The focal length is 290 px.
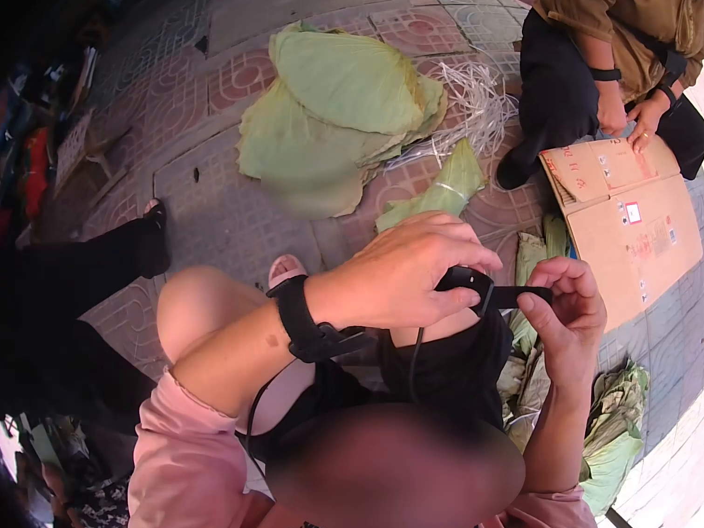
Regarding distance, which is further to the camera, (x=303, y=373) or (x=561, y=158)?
(x=561, y=158)

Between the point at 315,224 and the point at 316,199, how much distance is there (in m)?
0.07

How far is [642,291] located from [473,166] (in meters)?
0.51

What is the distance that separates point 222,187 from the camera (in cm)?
79.2

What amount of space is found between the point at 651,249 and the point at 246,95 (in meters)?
1.26

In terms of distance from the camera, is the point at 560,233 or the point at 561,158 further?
the point at 560,233

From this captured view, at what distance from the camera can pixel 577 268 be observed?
18.3 cm

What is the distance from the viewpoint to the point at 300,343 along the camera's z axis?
18.8 centimetres

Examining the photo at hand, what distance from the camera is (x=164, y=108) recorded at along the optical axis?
2.923 ft

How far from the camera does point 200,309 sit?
240 mm

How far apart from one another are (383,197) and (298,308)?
1.909 feet

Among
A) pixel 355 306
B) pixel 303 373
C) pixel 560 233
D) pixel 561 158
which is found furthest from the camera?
pixel 560 233

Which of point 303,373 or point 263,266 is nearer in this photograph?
point 303,373

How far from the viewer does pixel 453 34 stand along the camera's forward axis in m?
0.76

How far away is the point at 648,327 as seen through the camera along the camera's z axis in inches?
24.14

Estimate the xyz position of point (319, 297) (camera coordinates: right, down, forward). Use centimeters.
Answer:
(-2.2, 2.2, 19.0)

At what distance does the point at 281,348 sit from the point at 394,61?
0.74 metres

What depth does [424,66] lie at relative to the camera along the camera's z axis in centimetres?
74.5

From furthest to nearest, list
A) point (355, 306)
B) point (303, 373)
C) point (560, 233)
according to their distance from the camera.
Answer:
point (560, 233)
point (303, 373)
point (355, 306)

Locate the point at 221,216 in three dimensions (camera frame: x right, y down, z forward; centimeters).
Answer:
(-39.2, -14.0, 78.7)

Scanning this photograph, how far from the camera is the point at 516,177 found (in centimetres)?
65.0

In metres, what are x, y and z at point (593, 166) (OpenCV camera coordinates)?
(0.497, -0.218, 0.419)

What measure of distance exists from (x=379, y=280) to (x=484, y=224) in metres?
0.61
